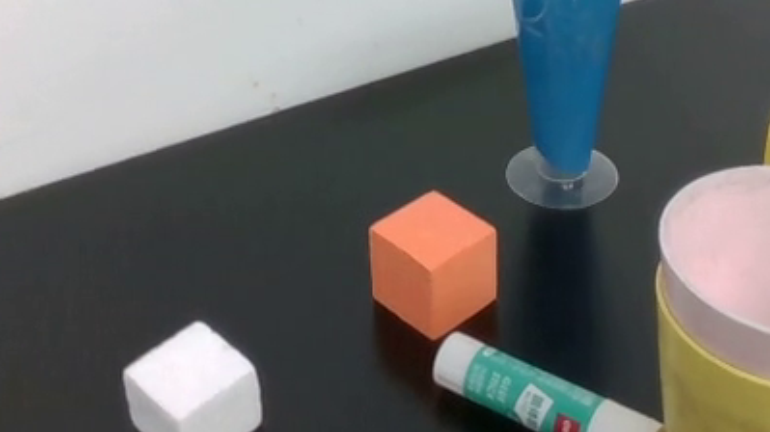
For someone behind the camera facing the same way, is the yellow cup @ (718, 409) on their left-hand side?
No.
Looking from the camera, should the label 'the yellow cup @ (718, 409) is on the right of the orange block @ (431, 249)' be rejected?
No.
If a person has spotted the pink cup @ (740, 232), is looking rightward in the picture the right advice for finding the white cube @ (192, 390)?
No.
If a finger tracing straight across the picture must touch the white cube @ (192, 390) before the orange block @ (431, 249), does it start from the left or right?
Left.
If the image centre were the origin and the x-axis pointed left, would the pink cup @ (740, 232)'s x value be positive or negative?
Negative.
